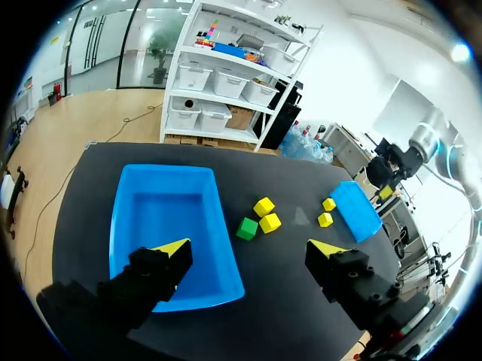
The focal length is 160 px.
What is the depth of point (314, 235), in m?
0.381
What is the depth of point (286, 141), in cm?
200.6
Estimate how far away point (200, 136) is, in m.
1.626
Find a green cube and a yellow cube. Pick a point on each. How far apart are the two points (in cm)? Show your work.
Green cube: at (246, 231), depth ≈ 28.5 cm
Yellow cube: at (269, 222), depth ≈ 31.8 cm
Offset in the image plane ≈ 4.8 cm
Depth offset = 31.8 − 28.5 = 3.3 cm
Straight-line distance = √(offset in the image plane² + depth offset²) = √(4.8² + 3.3²) = 5.8 cm
